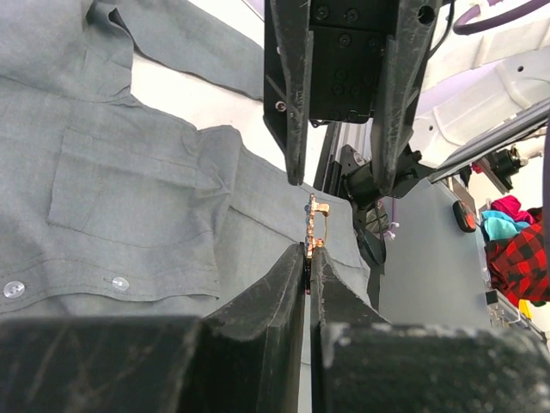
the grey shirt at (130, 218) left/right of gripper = left
